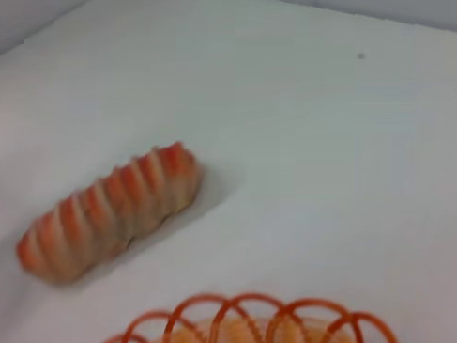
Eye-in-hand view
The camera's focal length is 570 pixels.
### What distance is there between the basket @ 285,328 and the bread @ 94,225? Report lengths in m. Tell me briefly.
Roughly 0.172 m.

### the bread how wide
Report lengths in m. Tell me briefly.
About 0.054 m, judging by the image.

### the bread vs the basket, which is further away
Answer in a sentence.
That's the bread.

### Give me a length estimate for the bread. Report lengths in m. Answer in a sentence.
I'd say 0.143 m.

